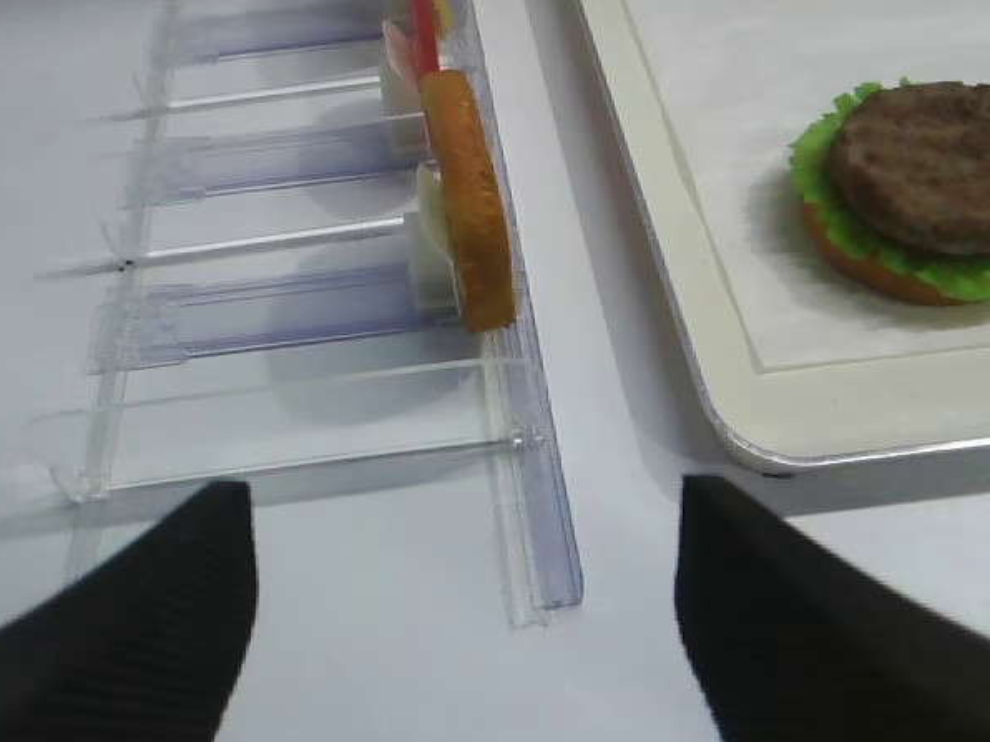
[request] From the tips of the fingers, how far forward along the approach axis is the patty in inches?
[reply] 8.8
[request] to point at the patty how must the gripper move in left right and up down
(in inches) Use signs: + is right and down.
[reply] (7.0, -0.9)
